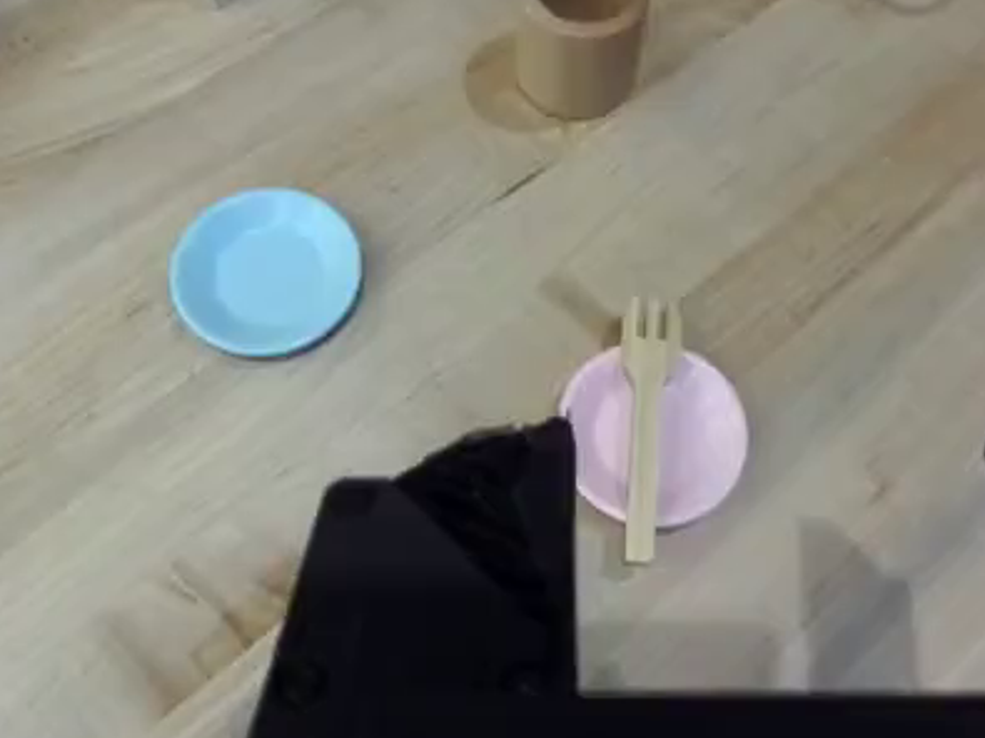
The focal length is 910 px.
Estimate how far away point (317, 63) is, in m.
0.438
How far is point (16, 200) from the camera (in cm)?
40.1
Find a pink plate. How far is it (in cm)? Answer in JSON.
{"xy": [699, 447], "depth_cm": 37.7}
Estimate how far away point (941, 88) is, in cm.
46.0
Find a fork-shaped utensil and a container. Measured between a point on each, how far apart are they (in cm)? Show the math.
Fork-shaped utensil: at (644, 425), depth ≈ 37.4 cm
Container: at (584, 28), depth ≈ 38.6 cm
Difference in the image plane ≈ 17.0 cm
Depth difference = 38.6 - 37.4 = 1.2 cm
Straight-line distance = √(difference in the image plane² + depth difference²) = √(17.0² + 1.2²) = 17.0 cm
